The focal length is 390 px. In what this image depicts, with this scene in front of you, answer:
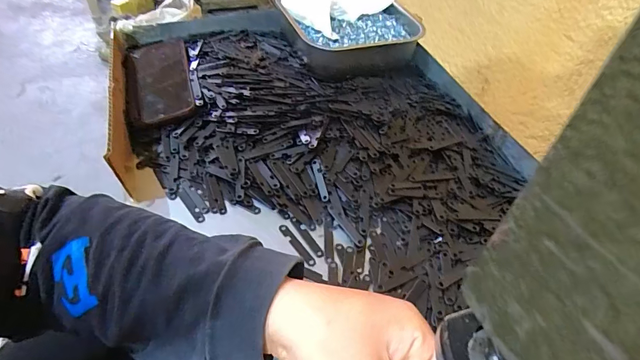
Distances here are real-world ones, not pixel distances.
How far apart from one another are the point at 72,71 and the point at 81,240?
2078 millimetres

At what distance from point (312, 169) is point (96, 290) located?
22.2cm

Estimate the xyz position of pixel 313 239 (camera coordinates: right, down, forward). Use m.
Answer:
(-0.006, 0.055, 0.366)

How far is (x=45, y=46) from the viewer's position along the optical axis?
6.971 ft

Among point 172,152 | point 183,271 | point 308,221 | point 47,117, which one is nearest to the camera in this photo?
point 183,271

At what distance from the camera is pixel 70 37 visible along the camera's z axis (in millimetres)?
2111

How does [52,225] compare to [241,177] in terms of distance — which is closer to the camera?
[52,225]

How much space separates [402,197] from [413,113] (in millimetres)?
129

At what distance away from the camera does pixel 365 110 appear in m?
0.456

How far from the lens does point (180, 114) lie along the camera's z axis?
44.7 cm

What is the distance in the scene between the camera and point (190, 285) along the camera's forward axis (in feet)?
0.783

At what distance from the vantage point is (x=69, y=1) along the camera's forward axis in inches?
92.71

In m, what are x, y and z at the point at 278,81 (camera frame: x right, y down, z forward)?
(-0.052, -0.123, 0.489)

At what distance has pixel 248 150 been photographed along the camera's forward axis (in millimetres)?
425

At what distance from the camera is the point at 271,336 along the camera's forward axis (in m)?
0.229

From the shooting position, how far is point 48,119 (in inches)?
68.00

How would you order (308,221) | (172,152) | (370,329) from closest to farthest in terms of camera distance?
(370,329)
(308,221)
(172,152)

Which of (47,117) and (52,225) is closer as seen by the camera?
(52,225)

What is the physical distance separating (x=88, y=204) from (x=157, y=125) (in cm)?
17.9

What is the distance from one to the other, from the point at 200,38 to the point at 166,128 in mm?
181

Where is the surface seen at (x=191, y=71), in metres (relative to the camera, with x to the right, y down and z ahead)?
(-0.160, -0.135, 0.485)

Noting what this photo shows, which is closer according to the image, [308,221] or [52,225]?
[52,225]

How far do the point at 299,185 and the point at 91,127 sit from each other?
1667mm
